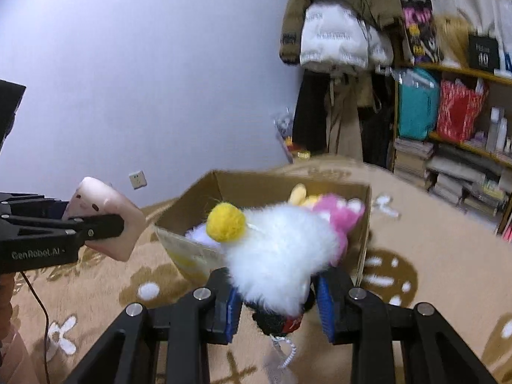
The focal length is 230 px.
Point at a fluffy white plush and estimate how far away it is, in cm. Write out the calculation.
Position in the image: (287, 244)
Opposite edges: (242, 237), (313, 274)
Apparent size = √((313 − 242)² + (274 − 237)²) = 80 px
Physical size ≈ 3.6 cm
Depth = focal length × physical size / apparent size = 230 × 3.6 / 80 = 10.3 cm
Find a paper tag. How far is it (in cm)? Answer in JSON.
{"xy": [281, 378], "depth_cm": 18.5}
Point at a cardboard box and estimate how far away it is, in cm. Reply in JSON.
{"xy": [246, 190], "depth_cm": 35.8}
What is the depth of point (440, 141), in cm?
87.8
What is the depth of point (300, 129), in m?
1.21
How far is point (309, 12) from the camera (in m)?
0.79
